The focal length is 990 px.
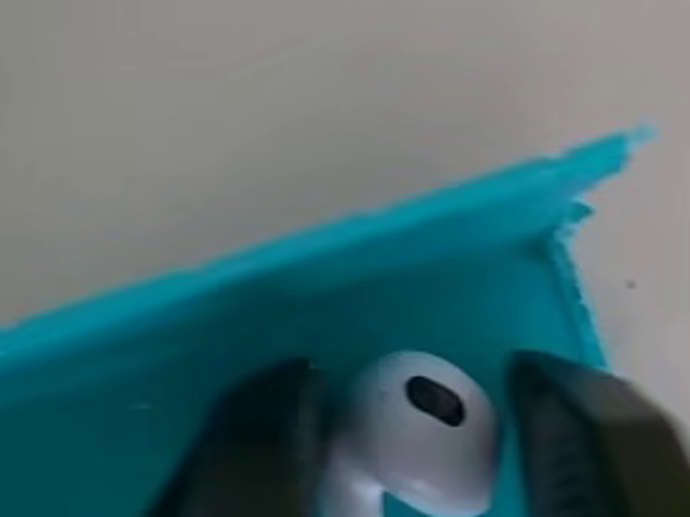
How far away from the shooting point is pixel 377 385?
3.67 inches

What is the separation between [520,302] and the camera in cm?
10.8

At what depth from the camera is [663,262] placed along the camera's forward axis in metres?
0.117

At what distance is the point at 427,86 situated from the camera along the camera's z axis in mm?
116

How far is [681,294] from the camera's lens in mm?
117

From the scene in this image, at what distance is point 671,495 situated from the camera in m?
0.069

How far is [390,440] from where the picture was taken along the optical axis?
3.62 inches
